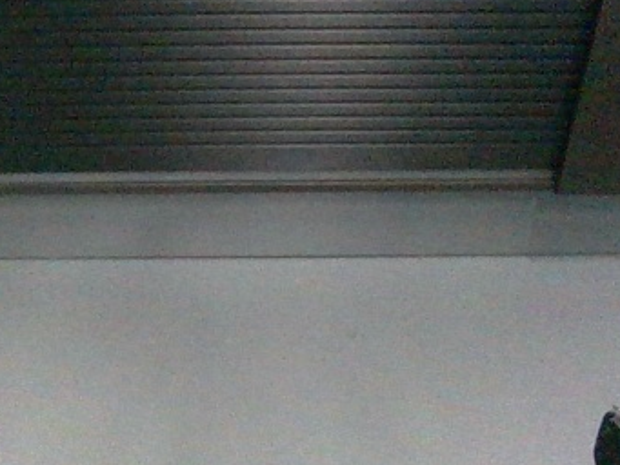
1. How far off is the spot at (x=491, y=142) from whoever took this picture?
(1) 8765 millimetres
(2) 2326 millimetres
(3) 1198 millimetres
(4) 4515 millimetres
(3) 1198 millimetres
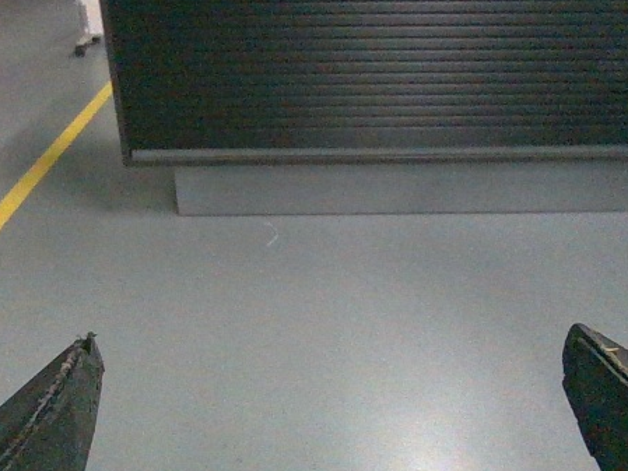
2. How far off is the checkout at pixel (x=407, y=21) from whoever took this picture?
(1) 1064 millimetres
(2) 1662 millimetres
(1) 1064 millimetres
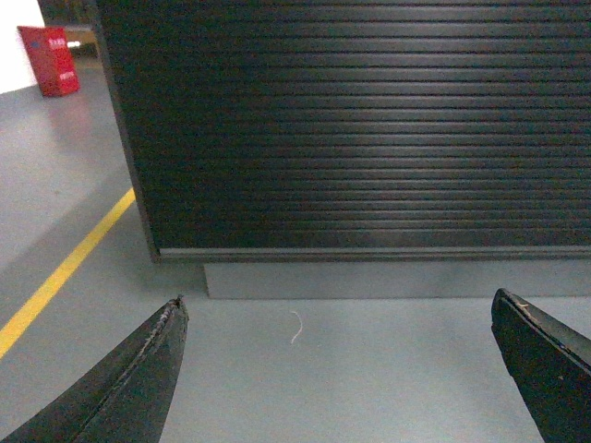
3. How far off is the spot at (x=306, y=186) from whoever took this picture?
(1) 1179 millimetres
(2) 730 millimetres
(2) 730 millimetres
